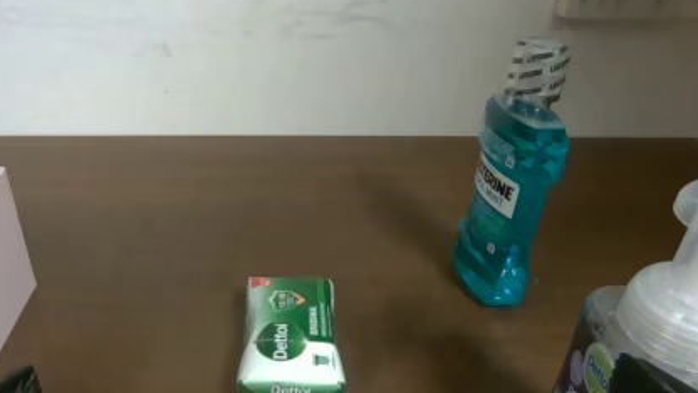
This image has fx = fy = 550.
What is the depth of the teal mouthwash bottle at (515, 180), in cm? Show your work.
True span: about 17.7 cm
Edge pixels: (489, 305), (546, 39)
Span in pixels = sqrt((546 - 489)^2 + (305 - 39)^2) = 272 px
Depth = focal length * true span / span in pixels = 550 * 17.7 / 272 = 35.8 cm
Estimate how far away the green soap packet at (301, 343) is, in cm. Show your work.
True span: about 4.9 cm
Edge pixels: (245, 343), (334, 343)
Span in pixels = 334 - 245 = 89 px
Depth = focal length * true span / span in pixels = 550 * 4.9 / 89 = 30.3 cm
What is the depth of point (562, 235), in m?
0.468
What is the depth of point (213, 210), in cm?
48.0
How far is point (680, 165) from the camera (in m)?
0.610
